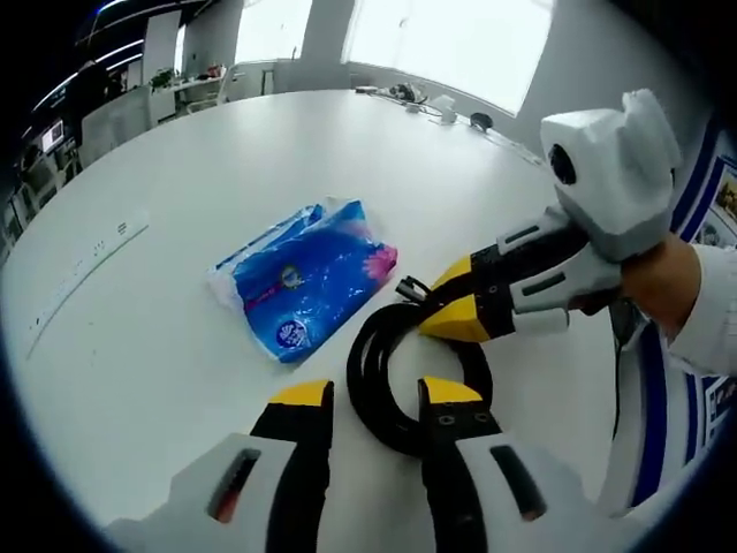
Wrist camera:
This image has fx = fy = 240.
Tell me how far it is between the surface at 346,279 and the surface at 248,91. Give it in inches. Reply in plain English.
The segment joining the surface at 346,279 and the surface at 248,91 has a length of 147.2 inches.

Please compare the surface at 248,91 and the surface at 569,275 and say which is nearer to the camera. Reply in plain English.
Between the surface at 248,91 and the surface at 569,275, the one that comes first in depth is the surface at 569,275.

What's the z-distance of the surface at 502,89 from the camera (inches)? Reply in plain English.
The depth of the surface at 502,89 is 50.7 inches.

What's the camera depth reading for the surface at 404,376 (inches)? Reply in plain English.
The distance between the lens and the surface at 404,376 is 6.0 inches.

